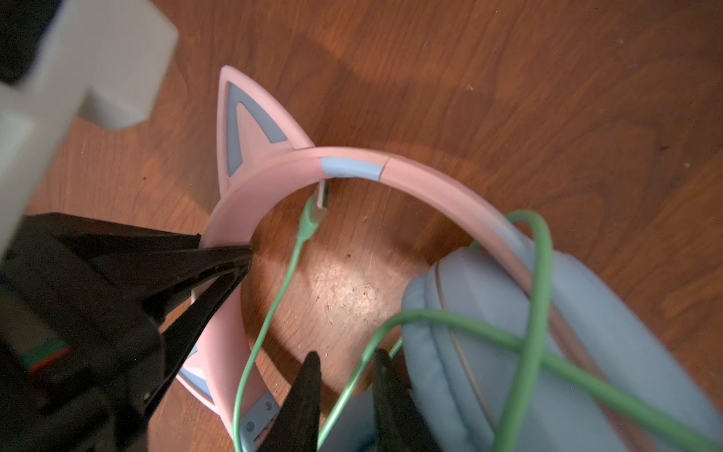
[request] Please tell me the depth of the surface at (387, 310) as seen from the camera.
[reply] 138 millimeters
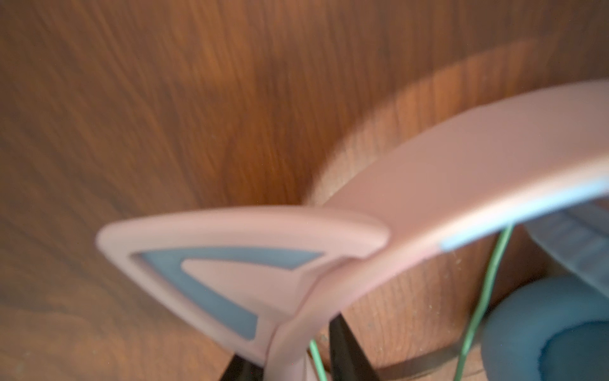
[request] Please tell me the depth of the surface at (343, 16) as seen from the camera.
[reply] 53 millimeters
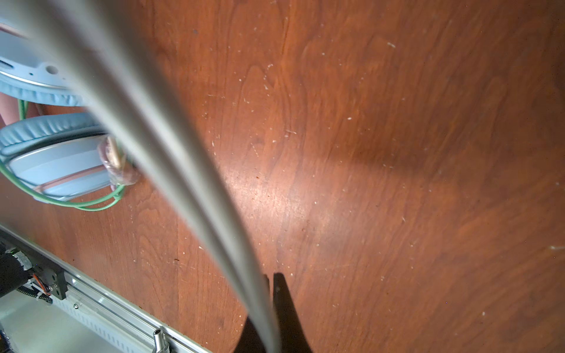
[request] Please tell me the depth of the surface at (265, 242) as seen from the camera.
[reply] 185 millimeters
